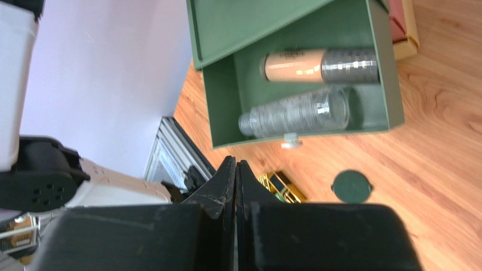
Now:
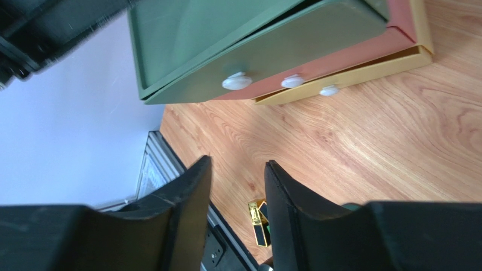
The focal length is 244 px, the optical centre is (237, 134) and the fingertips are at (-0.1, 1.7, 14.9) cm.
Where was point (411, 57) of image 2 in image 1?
[401, 45]
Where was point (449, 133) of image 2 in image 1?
[428, 108]
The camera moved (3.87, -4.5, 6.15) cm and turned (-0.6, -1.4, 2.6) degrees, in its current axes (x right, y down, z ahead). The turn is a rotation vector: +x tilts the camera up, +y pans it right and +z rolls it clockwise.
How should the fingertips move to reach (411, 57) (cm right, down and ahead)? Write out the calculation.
Same point in image 1: (401, 45)
Lens distortion: small
Corrected for the turn = (401, 45) rotated by (0.6, 1.4, -2.6) degrees = (406, 33)
Parallax in y = 33 - 57 = -24 px
Pixels from centre = 33 - 134 = -101 px
Depth = (focal length · move down - pixels from centre · move ahead) / parallax = (244 · (-4.5) - (-101) · 6.15) / (-24) = (-1098 - (-621.15)) / (-24) = -476.85 / (-24) = 19.9 cm
Right of the camera ≈ 14.4 cm
Down from the camera ≈ -6.4 cm
Offset = (right, down, depth) - fingertips = (14.4, -6.4, 19.9) - (-0.1, 1.7, 14.9) = (14.5, -8.1, 5.0) cm
Is that point where the fingertips would close? no
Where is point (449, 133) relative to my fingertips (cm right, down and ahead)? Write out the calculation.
Same point in image 1: (428, 108)
Lens distortion: small
Corrected for the turn = (428, 108) rotated by (0.6, 1.4, -2.6) degrees = (437, 96)
Parallax in y = 96 - 133 = -37 px
Pixels from centre = 96 - 134 = -38 px
Depth = (focal length · move down - pixels from centre · move ahead) / parallax = (244 · (-4.5) - (-38) · 6.15) / (-37) = (-1098 - (-233.7)) / (-37) = -864.3 / (-37) = 23.4 cm
Right of the camera ≈ 20.7 cm
Down from the camera ≈ -0.2 cm
Offset = (right, down, depth) - fingertips = (20.7, -0.2, 23.4) - (-0.1, 1.7, 14.9) = (20.8, -1.9, 8.5) cm
Is that point where the fingertips would close? no
